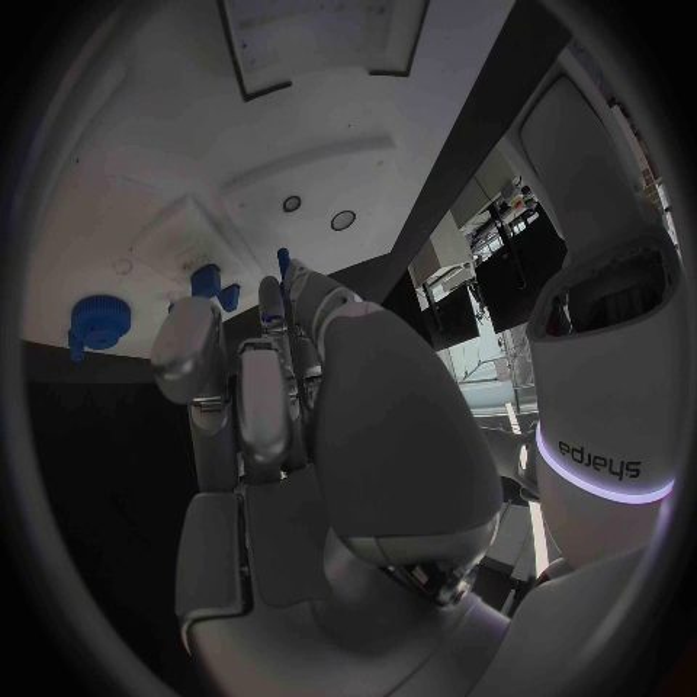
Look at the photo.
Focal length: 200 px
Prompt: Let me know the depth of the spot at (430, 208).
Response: The depth of the spot at (430, 208) is 19.6 cm.

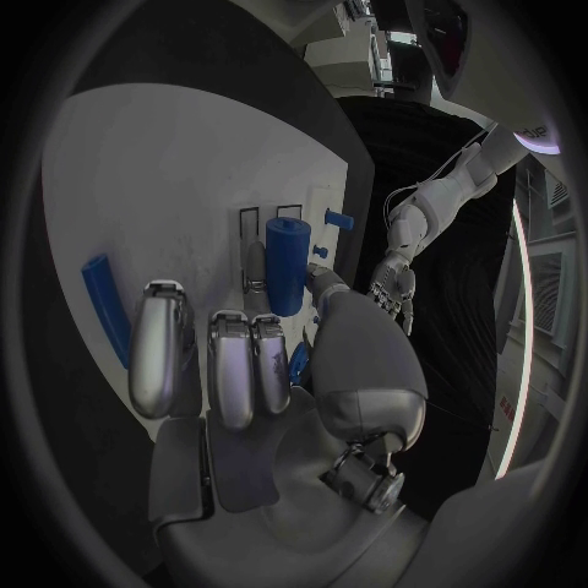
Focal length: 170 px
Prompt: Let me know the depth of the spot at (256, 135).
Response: The depth of the spot at (256, 135) is 10.8 cm.

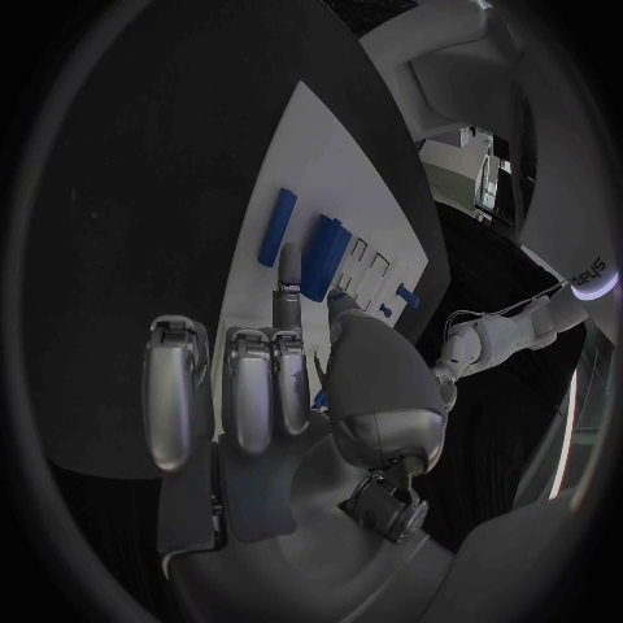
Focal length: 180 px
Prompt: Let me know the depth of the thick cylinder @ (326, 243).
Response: The depth of the thick cylinder @ (326, 243) is 14.1 cm.

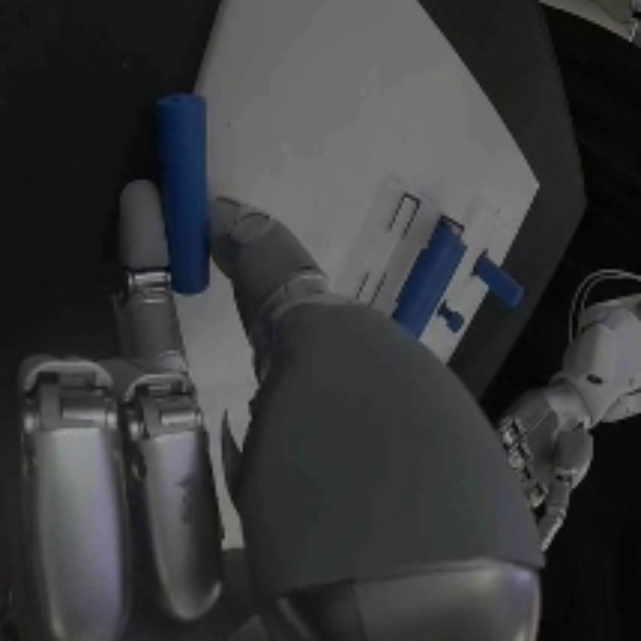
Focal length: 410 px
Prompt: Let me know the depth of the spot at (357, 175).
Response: The depth of the spot at (357, 175) is 18.2 cm.

